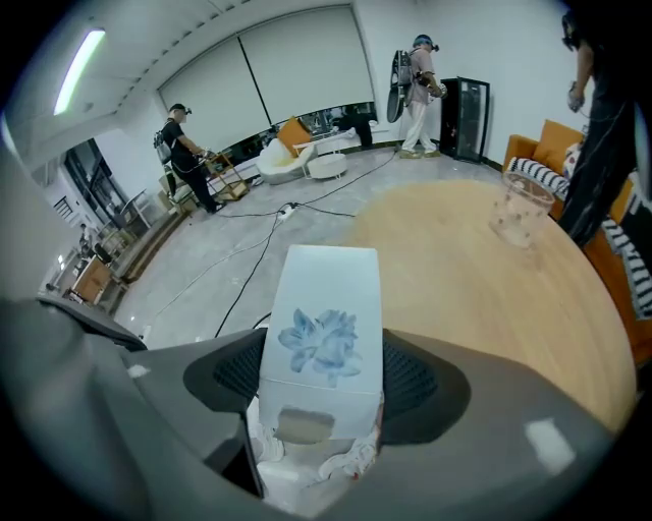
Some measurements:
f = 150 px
Okay, how far behind the tissue box at (324, 345) does pixel (340, 171) sit? Answer: 1.49 metres
In the actual world, the tissue box at (324, 345) is how far from pixel (374, 261)? Answer: 0.06 metres
What depth does the camera see pixel (410, 357) at? Answer: 0.05 metres
